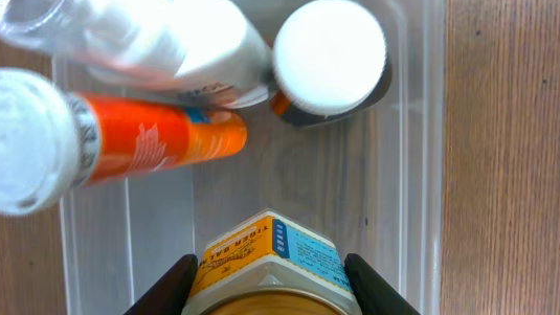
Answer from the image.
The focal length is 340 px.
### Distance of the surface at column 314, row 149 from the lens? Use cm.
approximately 20.9 cm

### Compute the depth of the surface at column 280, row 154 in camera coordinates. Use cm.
approximately 21.3 cm

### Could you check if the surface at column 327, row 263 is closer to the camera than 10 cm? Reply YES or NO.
YES

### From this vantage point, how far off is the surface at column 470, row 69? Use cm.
approximately 18.8 cm

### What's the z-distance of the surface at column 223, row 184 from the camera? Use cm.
approximately 22.2 cm

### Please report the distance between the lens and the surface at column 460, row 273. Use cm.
approximately 20.2 cm

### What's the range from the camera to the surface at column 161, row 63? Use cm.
approximately 10.5 cm

